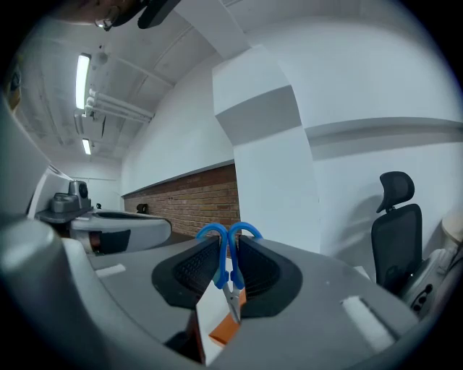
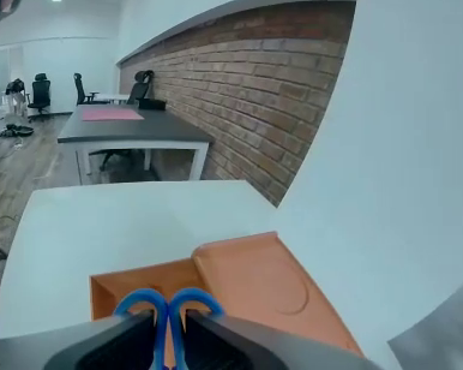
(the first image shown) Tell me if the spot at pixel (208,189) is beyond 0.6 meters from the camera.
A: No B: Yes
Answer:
B: Yes
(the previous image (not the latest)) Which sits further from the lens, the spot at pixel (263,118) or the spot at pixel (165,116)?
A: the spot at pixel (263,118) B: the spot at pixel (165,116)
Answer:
B: the spot at pixel (165,116)
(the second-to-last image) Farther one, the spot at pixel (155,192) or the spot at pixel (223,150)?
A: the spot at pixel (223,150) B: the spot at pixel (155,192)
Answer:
B: the spot at pixel (155,192)
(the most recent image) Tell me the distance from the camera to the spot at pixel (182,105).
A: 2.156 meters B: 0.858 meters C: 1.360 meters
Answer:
C: 1.360 meters
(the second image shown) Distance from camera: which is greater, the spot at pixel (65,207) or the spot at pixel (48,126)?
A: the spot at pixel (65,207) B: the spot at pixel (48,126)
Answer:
B: the spot at pixel (48,126)
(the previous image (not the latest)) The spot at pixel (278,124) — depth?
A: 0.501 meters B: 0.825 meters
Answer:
A: 0.501 meters
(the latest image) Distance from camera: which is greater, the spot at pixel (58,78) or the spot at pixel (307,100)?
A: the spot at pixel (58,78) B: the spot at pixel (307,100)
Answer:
A: the spot at pixel (58,78)
